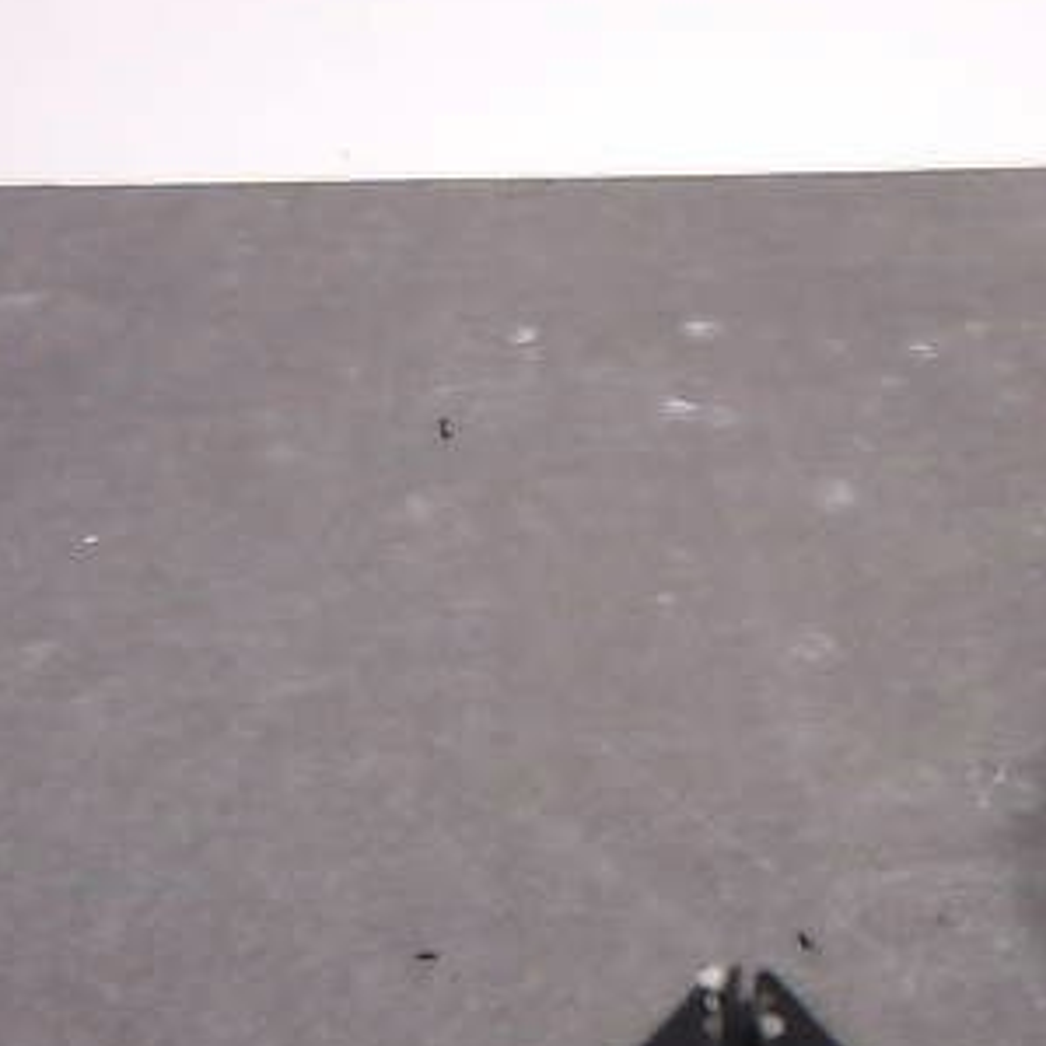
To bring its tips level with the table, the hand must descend 11.6 cm.
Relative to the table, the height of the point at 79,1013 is 0.0 cm.
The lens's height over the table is 21.2 cm.
